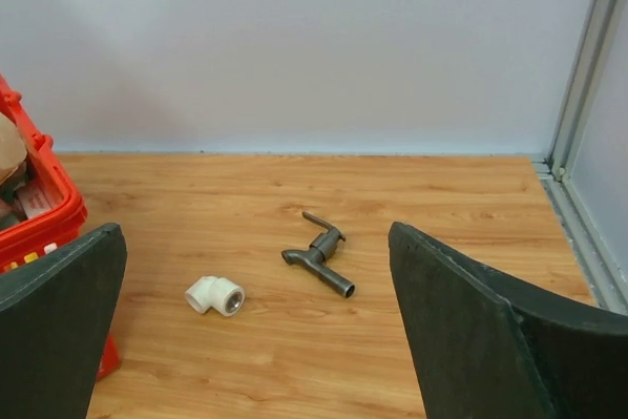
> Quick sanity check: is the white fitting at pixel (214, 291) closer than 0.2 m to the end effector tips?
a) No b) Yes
a
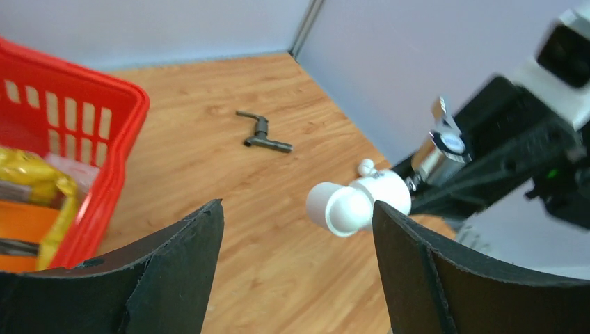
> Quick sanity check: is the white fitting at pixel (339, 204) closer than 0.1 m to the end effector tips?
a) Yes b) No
a
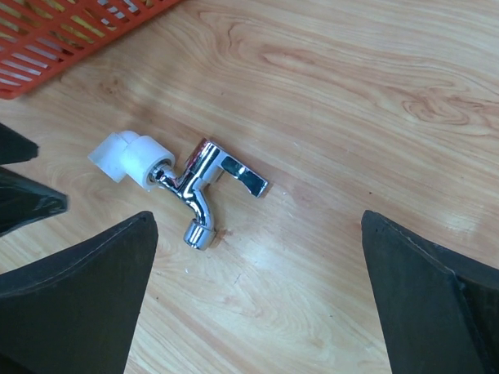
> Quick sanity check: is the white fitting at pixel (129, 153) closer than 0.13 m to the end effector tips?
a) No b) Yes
a
